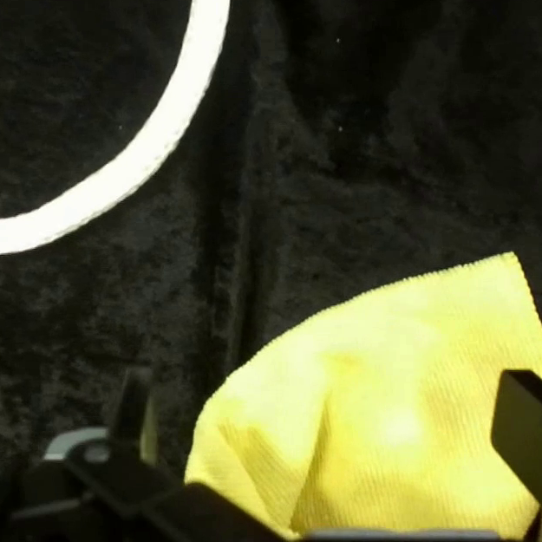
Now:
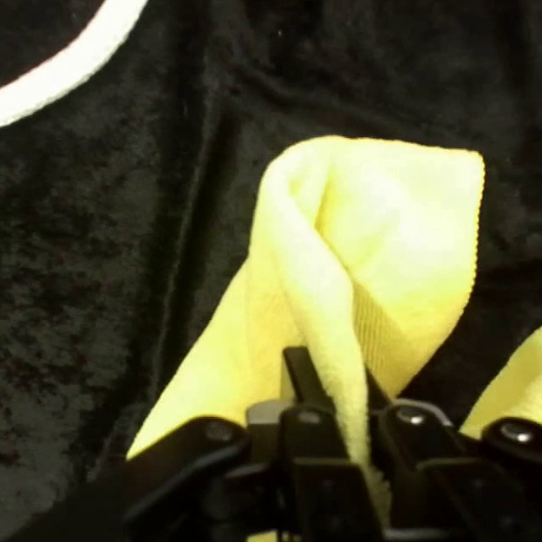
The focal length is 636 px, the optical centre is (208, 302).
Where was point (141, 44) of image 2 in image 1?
[191, 152]
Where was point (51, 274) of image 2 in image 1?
[97, 403]
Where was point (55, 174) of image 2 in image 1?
[101, 292]
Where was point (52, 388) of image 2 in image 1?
hidden
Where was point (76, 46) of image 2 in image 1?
[122, 158]
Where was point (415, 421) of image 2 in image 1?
on the gripper
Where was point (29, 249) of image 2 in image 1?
[72, 375]
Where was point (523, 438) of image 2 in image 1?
on the gripper
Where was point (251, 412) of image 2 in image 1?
moved
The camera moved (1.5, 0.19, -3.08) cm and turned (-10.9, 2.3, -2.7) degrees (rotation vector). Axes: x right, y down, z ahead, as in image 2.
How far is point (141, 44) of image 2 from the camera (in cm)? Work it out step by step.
Same point in image 1: (191, 152)
Lens distortion: small
With the camera's turn undone = (191, 152) rotated by (10.9, -2.3, 2.7) degrees = (174, 15)
Parallax in x = 174 - 141 = 33 px
Pixels from centre = 174 - 208 = -34 px
Depth = (focal length * move right - pixels from centre * move ahead) / parallax = (636 * 1.5 - (-34) * (-3.08)) / 33 = (954 - 104.72) / 33 = 849.28 / 33 = 25.7 cm
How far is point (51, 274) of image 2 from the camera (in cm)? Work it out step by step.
Same point in image 1: (97, 403)
Lens distortion: small
With the camera's turn undone = (97, 403) rotated by (10.9, -2.3, 2.7) degrees = (70, 276)
Parallax in x = 70 - 51 = 19 px
Pixels from centre = 70 - 208 = -138 px
Depth = (focal length * move right - pixels from centre * move ahead) / parallax = (636 * 1.5 - (-138) * (-3.08)) / 19 = (954 - 425.04) / 19 = 528.96 / 19 = 27.8 cm
